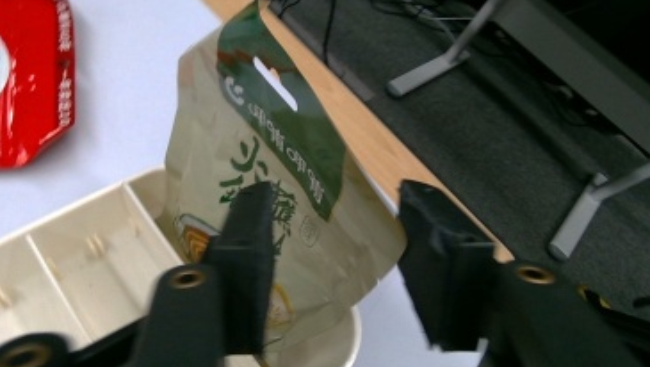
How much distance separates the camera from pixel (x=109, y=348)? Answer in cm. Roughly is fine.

It's about 6 cm away.

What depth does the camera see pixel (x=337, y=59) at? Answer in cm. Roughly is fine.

143 cm or so.

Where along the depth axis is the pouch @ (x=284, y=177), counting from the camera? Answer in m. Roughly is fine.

It's roughly 0.14 m from the lens.

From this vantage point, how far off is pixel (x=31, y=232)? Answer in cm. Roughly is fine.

Roughly 18 cm.

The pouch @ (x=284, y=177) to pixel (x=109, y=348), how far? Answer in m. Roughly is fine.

That's roughly 0.09 m.

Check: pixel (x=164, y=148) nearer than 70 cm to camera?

yep

